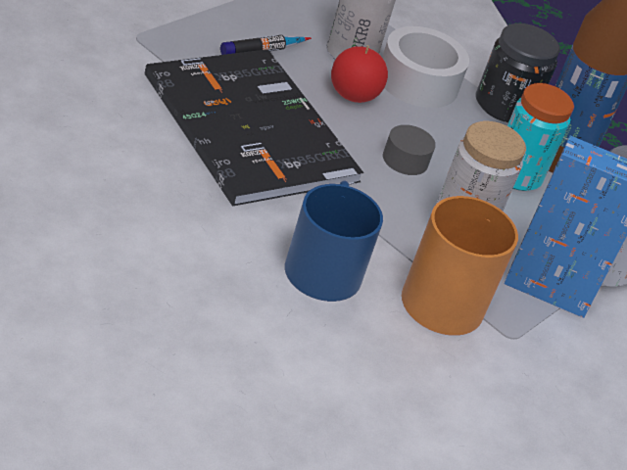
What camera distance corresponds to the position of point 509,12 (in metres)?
3.296

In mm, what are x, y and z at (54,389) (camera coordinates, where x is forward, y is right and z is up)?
(1128, -227, -135)

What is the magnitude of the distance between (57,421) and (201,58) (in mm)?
562

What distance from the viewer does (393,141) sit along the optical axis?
145.6cm

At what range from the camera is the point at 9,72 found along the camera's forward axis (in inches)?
56.85

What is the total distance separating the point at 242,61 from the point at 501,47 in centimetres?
31.0

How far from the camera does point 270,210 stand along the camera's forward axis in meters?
1.371

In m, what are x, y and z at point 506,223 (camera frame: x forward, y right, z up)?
(1.271, 0.191, 0.011)

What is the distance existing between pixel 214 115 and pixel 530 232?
1.248 ft

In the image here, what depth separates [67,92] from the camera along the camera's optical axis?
56.74 inches

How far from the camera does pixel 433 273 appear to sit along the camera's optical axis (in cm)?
124.9

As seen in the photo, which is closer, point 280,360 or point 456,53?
point 280,360

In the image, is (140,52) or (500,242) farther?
(140,52)

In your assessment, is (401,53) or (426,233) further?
(401,53)

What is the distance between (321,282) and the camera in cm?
127.1

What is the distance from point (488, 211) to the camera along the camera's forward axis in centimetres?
128.3

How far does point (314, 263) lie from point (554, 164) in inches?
15.93
